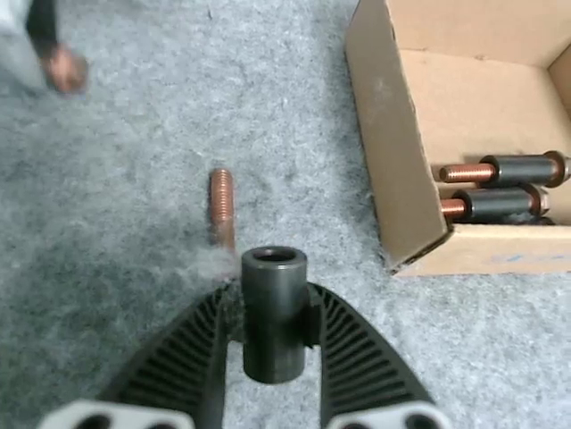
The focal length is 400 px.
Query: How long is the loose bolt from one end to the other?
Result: 0.036 meters.
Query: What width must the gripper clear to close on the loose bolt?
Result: 0.011 meters.
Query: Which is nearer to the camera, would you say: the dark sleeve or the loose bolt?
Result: The dark sleeve.
